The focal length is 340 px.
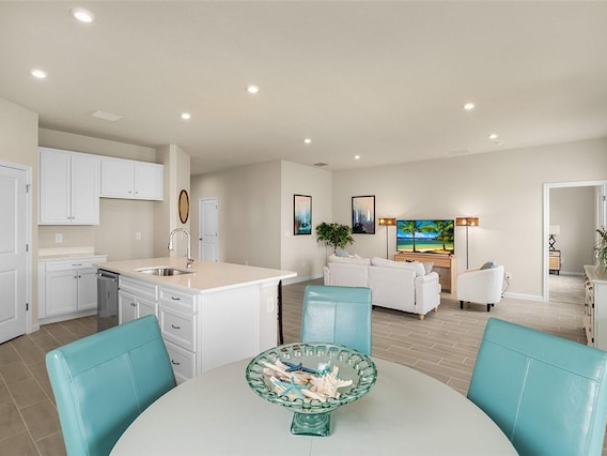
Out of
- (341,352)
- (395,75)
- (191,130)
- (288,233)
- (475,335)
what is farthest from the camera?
(288,233)

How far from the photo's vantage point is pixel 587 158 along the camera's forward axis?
18.0 feet

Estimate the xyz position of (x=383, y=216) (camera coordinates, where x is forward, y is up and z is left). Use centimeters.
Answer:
(803, 26, -189)

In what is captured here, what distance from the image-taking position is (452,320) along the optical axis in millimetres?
4771

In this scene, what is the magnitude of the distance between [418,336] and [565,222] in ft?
23.8

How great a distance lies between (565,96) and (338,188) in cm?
558

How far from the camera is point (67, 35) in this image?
2552 mm

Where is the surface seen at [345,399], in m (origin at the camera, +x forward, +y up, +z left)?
(0.96, -0.49, -0.12)

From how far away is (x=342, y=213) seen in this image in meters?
8.74

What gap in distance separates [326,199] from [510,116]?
16.4 feet

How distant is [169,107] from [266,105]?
116 cm

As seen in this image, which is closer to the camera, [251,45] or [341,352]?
[341,352]

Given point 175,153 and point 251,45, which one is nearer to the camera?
point 251,45

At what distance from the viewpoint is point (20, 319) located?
416 centimetres

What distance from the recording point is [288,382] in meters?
1.09

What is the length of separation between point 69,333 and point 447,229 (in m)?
6.58

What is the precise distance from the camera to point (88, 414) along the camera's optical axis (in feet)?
3.73

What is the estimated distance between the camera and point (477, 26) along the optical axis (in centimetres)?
235

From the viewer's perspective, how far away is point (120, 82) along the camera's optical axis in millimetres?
3364

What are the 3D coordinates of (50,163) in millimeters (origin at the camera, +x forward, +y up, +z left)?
(4720, 876, 3426)

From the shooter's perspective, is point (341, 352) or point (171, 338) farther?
point (171, 338)

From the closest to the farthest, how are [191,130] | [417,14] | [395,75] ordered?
[417,14], [395,75], [191,130]

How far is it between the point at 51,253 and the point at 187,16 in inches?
168
